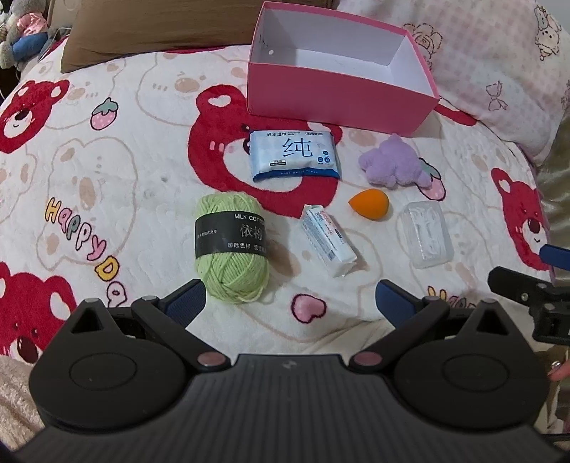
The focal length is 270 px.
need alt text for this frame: A black two-jaw gripper hovers over a cartoon-print sheet with a pink box and several small items on it.
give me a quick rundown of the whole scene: A wrist-style view looks down at a bed with a white sheet printed with red bears and strawberries. An open pink box sits near the top, with a ball of green yarn, a blue packet, a purple toy, a small orange item and a couple of pale packets laid out below it. Black gripper jaws fill the bottom edge, and pillows and a plush toy show around the border.
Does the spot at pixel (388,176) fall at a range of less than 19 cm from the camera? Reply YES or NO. NO
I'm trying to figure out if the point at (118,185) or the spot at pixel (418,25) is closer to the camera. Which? the point at (118,185)
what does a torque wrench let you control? How tightly a fastener is turned
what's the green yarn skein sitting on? The printed bed sheet
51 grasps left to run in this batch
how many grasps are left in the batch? 51 grasps
